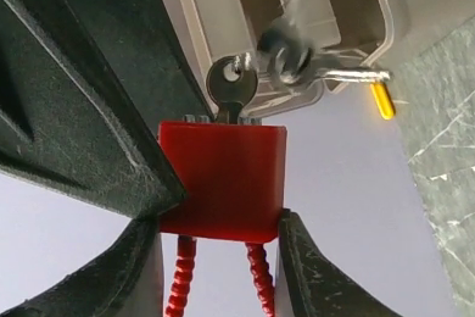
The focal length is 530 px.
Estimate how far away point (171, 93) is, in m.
0.168
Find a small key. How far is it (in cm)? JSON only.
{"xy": [232, 81], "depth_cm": 15.1}
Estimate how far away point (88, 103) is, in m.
0.115
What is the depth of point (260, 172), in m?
0.135
